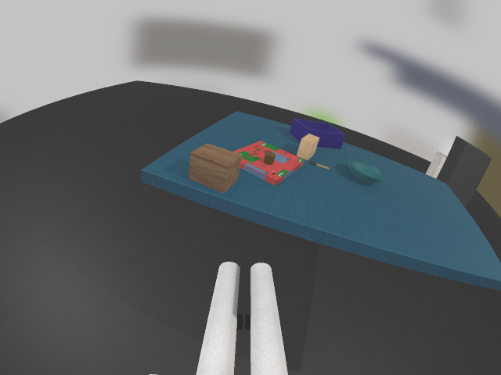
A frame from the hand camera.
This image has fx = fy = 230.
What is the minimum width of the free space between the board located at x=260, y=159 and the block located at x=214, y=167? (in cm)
4.2
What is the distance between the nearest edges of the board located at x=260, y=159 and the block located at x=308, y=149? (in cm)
3.1
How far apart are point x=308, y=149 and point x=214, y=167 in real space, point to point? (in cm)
28.6
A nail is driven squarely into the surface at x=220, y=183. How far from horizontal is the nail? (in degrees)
0
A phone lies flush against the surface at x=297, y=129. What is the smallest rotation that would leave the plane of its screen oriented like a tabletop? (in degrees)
90
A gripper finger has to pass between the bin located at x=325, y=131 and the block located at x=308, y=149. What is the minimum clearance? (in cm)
3.1
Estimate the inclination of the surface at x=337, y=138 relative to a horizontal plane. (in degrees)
89
